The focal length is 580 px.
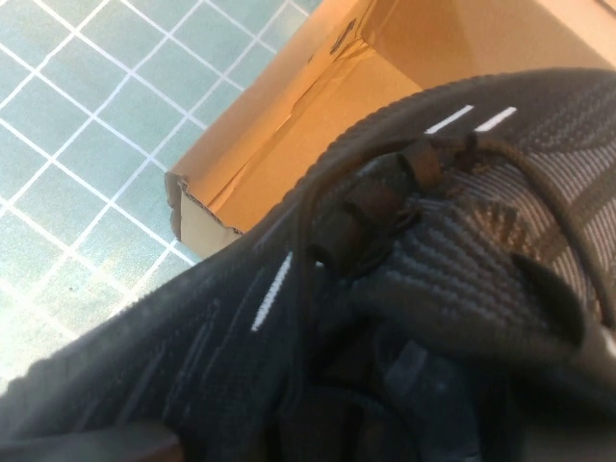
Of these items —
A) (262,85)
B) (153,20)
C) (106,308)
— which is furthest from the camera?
(153,20)

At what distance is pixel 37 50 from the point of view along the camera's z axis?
41.9 centimetres

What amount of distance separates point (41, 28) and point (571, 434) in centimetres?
45.2

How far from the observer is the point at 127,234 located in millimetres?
401

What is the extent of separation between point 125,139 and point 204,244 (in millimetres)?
132

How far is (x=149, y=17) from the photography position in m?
0.44

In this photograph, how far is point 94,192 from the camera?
0.40 meters

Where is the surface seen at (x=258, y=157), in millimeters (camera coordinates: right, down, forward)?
(-32, -58, 392)

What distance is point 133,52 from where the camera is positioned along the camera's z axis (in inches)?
17.03

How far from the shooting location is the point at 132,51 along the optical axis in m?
0.43

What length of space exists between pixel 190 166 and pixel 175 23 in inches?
8.87

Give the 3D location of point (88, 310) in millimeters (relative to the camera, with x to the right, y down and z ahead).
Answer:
(-142, 44, 385)

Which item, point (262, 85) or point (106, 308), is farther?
point (106, 308)

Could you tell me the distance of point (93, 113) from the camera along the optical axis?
41.6 cm

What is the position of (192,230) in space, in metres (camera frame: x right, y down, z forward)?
(-0.062, -0.007, 0.323)

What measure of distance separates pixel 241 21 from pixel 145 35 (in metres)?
0.07

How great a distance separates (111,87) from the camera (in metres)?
0.42

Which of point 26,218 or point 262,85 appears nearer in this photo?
point 262,85

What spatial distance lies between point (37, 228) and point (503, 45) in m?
0.32

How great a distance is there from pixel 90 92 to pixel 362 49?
19.8 cm

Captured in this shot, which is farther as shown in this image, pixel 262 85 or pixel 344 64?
pixel 344 64

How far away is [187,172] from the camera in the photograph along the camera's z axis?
0.874 feet

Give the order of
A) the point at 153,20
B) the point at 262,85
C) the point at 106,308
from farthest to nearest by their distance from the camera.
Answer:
the point at 153,20 > the point at 106,308 > the point at 262,85
